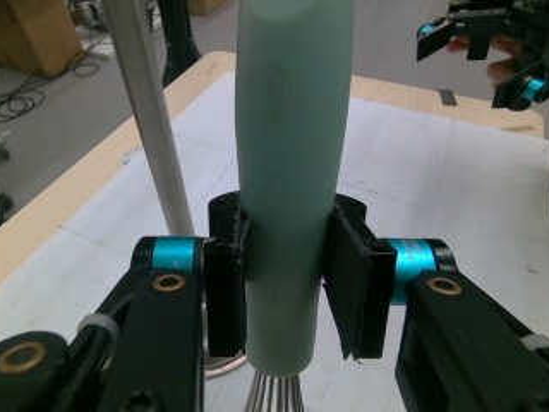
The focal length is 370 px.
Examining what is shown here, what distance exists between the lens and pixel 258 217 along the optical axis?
89 mm

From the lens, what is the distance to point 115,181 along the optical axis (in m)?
0.469

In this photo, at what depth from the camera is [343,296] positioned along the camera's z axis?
0.082 meters

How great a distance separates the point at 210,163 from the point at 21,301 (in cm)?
26.5

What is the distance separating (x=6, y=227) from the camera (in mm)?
423

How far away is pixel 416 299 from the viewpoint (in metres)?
0.070

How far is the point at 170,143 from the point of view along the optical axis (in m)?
0.214

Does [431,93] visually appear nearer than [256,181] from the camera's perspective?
No

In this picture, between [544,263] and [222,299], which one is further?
[544,263]

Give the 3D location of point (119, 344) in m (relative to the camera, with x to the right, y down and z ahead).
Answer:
(-0.023, 0.020, 0.053)

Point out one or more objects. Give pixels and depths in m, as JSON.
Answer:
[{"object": "handle", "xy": [292, 181], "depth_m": 0.082}]

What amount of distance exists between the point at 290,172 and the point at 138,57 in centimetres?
13.2

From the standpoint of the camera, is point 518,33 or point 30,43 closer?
point 518,33

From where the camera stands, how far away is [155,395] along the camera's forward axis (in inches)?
1.75

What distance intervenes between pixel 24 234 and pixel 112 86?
5.458 feet

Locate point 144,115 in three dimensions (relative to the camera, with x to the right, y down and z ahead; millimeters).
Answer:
(-70, -48, 196)

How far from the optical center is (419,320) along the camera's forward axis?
0.221 ft

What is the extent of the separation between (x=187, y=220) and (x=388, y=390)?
21.1 cm
